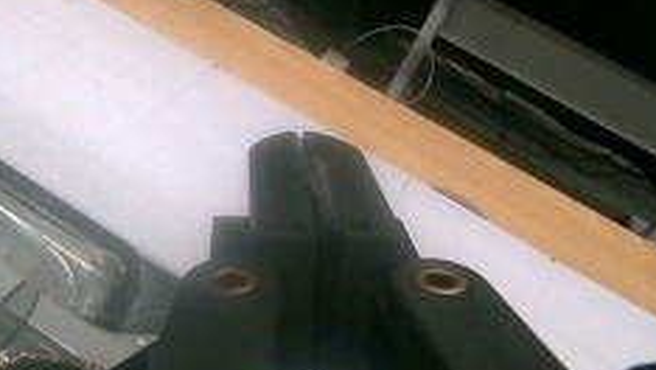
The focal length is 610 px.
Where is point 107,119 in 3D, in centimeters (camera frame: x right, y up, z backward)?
(-10.1, 3.0, -26.8)

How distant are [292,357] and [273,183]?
26mm

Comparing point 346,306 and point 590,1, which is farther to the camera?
point 590,1

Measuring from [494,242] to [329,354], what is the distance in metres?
0.241

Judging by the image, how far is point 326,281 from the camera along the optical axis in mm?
82

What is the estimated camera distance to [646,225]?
1732 millimetres

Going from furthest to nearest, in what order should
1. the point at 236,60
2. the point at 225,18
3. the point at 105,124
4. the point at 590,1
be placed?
the point at 590,1 → the point at 225,18 → the point at 236,60 → the point at 105,124

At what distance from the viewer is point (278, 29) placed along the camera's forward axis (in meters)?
1.795

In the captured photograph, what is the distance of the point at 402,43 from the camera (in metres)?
1.678

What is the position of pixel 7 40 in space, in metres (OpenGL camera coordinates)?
(-0.158, 0.071, -0.280)

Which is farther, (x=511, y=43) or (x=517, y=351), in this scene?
(x=511, y=43)

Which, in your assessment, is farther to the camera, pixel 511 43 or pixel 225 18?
pixel 511 43

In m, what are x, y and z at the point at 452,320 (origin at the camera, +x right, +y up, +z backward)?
(0.013, -0.014, -0.067)

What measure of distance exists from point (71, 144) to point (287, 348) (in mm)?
201

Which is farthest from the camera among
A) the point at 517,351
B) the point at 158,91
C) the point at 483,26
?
the point at 483,26

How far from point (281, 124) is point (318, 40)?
4.924 ft

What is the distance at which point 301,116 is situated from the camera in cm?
32.8

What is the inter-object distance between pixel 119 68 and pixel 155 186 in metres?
0.083

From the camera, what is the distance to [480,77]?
72.64 inches

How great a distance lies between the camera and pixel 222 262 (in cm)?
7.7

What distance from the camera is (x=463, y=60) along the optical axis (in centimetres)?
177.4

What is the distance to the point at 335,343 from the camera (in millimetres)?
83

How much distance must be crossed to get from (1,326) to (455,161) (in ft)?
0.918
